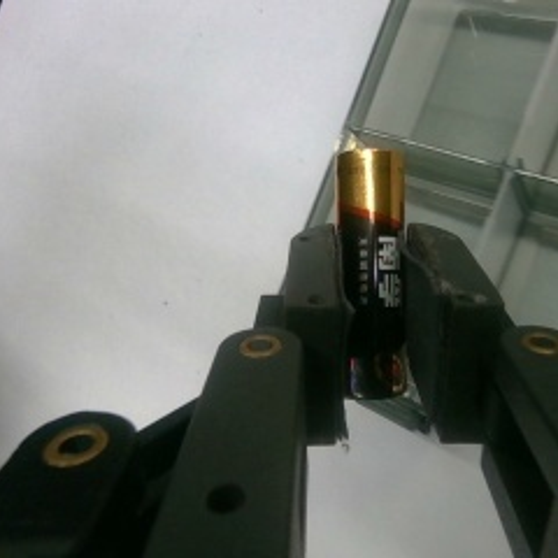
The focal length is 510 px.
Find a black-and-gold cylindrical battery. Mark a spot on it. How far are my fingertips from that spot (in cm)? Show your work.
Where the fingertips would meet: pixel (374, 308), depth ≈ 11.2 cm
Black-and-gold cylindrical battery: pixel (370, 168), depth ≈ 8.5 cm
Forward = object depth - fingertip depth = 8.5 - 11.2 = -2.7 cm
Right of the fingertips ≈ -0.3 cm
Down from the fingertips ≈ -2.5 cm
Total distance = √(forward² + right² + down²) = √((-2.7)² + (-0.3)² + (-2.5)²) = 3.7 cm
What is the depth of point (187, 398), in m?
0.209
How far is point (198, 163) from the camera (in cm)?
22.4
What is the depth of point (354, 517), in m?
0.172
